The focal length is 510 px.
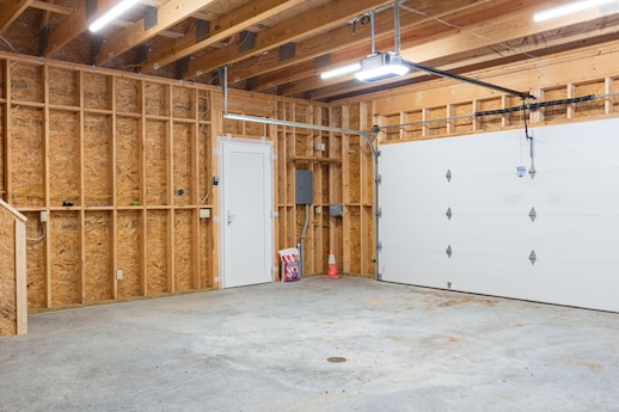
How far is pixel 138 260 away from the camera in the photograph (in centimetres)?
742

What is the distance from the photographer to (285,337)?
5.21 metres

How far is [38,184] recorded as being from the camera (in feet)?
21.4

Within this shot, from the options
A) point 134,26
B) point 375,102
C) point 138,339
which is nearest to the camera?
point 138,339

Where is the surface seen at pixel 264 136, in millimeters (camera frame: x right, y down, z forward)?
(-789, -1215, 8881)

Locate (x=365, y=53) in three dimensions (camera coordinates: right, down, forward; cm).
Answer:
(76, -211, 705)

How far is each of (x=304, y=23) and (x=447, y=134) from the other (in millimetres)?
3342

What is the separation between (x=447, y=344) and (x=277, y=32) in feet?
13.3

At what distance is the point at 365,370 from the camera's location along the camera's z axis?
4.18m

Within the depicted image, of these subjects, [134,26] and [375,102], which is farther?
[375,102]

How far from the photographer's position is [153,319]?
19.7ft

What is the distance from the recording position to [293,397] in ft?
11.8

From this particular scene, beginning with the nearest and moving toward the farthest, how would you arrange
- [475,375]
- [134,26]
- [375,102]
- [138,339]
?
[475,375], [138,339], [134,26], [375,102]

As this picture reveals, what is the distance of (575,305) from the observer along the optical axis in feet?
22.1

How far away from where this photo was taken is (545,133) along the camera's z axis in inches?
277

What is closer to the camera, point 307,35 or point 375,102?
point 307,35

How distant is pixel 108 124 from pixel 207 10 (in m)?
2.49

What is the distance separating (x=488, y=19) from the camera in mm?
5789

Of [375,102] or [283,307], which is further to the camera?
[375,102]

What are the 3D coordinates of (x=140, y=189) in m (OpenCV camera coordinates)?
(-2.50, -0.25, 7.41)

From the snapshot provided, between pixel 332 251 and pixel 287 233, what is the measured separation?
3.38 ft

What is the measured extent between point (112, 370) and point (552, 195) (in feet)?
19.2

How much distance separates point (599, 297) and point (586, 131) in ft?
6.91
